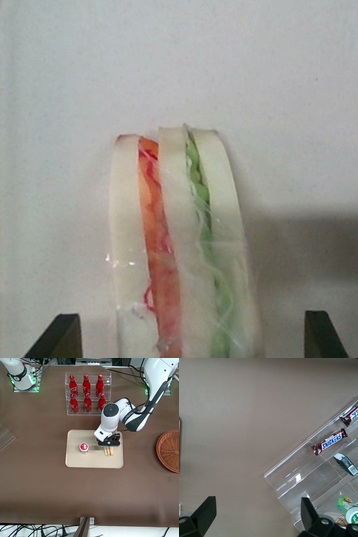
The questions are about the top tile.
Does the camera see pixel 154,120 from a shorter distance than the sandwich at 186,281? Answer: no
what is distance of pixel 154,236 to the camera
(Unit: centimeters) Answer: Pixel 154,236 is at a depth of 16.0 centimeters.
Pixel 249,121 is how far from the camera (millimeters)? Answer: Pixel 249,121 appears at a camera distance of 205 millimeters.
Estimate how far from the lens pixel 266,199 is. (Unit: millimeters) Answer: In this image, the depth of pixel 266,199 is roughly 207 millimeters.
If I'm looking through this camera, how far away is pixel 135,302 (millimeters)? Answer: From the lens, pixel 135,302 is about 154 millimeters away.
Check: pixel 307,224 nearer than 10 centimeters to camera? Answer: no
